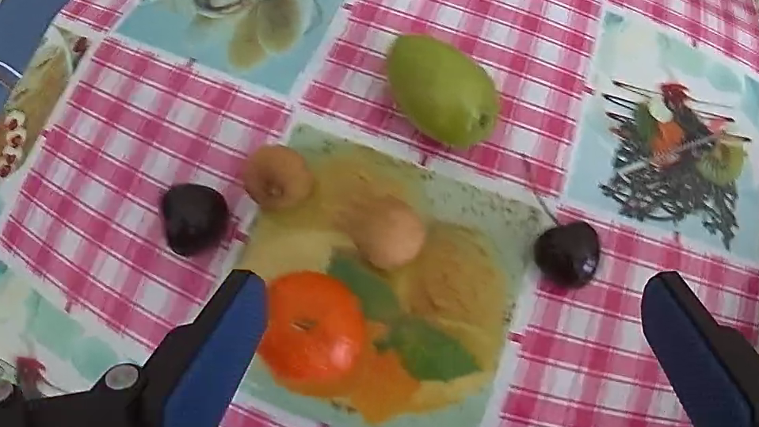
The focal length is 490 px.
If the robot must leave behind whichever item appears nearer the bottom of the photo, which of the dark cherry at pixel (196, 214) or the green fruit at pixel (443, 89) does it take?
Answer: The green fruit.
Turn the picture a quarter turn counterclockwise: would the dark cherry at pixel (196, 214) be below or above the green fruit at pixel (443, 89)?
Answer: Below.
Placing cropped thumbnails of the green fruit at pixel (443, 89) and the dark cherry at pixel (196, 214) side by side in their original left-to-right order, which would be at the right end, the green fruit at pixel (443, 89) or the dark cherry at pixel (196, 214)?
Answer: The green fruit.
